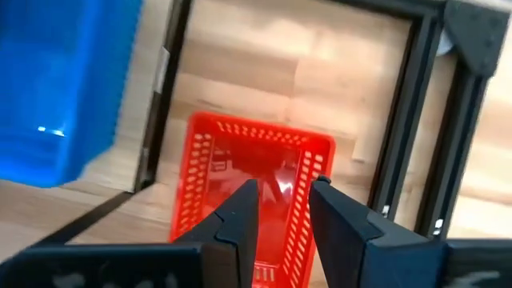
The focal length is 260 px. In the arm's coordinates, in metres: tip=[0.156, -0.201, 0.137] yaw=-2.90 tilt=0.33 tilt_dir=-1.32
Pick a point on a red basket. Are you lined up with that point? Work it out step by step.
Red basket: at (238, 149)
Spot straight below the gripper: (271, 159)
Offset right in the image ≈ -0.033 m
Offset up in the image ≈ 0.011 m
Image right, in the arm's axes = (cos(yaw), sin(yaw)) = (cos(-2.90), sin(-2.90)) = (-0.971, -0.239)
Image up, in the arm's axes = (-sin(yaw), cos(yaw)) = (0.239, -0.971)
Move = offset right * image right + offset up * image up = -0.033 * (-0.971, -0.239) + 0.011 * (0.239, -0.971) = (0.035, -0.003) m
Goal = tip + move = (0.156, -0.201) + (0.035, -0.003) = (0.191, -0.204) m
Length of the move = sqrt(0.035^2 + (-0.003)^2) = 0.035 m
Lined up (within 0.02 m)? 0.035 >= 0.02, so no
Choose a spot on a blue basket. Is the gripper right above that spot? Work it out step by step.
Blue basket: at (66, 37)
Spot straight below the gripper: (271, 159)
Offset right in the image ≈ -0.169 m
Offset up in the image ≈ 0.103 m
Image right, in the arm's axes = (cos(yaw), sin(yaw)) = (cos(-2.90), sin(-2.90)) = (-0.971, -0.239)
Image up, in the arm's axes = (-sin(yaw), cos(yaw)) = (0.239, -0.971)
Move = offset right * image right + offset up * image up = -0.169 * (-0.971, -0.239) + 0.103 * (0.239, -0.971) = (0.189, -0.060) m
Goal = tip + move = (0.156, -0.201) + (0.189, -0.060) = (0.345, -0.261) m
Length of the move = sqrt(0.189^2 + (-0.060)^2) = 0.198 m
Lined up (within 0.02 m)? 0.198 >= 0.02, so no
